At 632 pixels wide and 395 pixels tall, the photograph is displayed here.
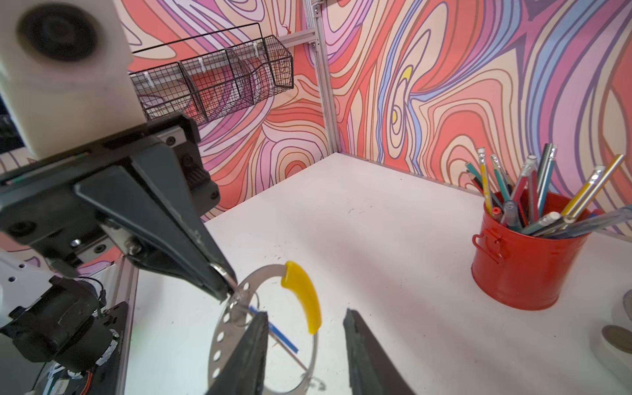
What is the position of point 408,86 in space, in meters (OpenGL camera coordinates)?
(0.265, 0.259, -0.555)

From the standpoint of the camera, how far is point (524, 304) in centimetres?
28.0

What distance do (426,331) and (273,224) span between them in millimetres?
387

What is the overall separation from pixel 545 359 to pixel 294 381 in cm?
28.7

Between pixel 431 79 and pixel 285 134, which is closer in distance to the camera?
pixel 431 79

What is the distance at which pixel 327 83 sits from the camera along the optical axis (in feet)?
2.55

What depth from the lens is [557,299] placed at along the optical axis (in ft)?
0.91

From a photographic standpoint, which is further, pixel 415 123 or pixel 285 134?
pixel 285 134

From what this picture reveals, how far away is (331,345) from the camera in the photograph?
1.009 ft

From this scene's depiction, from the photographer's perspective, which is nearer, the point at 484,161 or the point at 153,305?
the point at 484,161

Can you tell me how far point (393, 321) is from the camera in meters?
0.31

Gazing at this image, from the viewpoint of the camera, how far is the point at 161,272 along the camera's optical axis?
0.13 meters

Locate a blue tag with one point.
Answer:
(273, 330)

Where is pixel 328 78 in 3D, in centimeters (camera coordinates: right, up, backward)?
(8.8, 38.6, -77.1)

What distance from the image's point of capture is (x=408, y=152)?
0.63 metres

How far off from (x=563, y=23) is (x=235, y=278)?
0.54 metres

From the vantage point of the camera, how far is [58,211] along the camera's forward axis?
10.1 centimetres

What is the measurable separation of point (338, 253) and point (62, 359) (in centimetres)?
45.8
